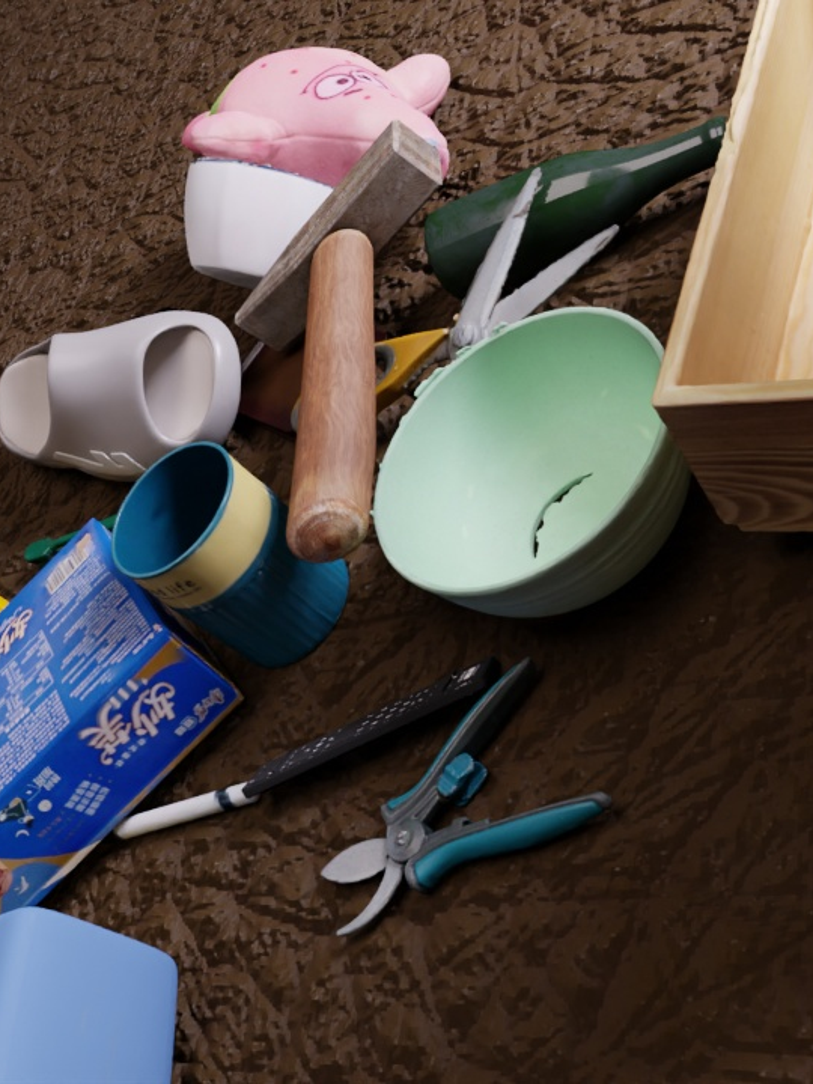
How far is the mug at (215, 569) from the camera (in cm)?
74.9
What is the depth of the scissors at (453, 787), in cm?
60.2
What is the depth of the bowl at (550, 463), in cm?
63.0
